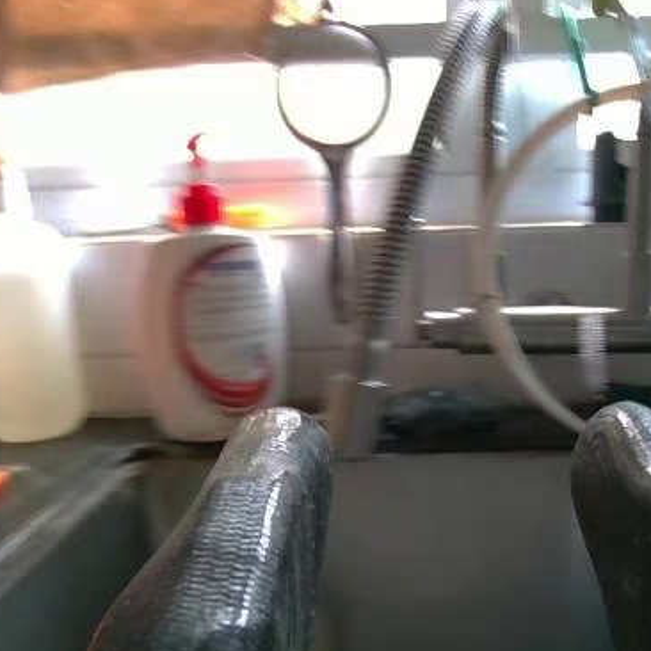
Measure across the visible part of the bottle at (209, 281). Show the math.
Real size ≈ 17.5 cm
Endpoints: (204, 155), (217, 439)
Apparent size = √((217 - 204)² + (439 - 155)²) = 284 px
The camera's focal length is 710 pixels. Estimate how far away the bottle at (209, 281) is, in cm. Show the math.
Depth = focal length × real size / apparent size = 710 × 17.5 / 284 = 43.8 cm
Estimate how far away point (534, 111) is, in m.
0.421
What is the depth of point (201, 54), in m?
0.447
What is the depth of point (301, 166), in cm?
49.0
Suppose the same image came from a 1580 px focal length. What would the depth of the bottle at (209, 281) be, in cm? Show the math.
Depth = focal length × real size / apparent size = 1580 × 17.5 / 284 = 97.4 cm
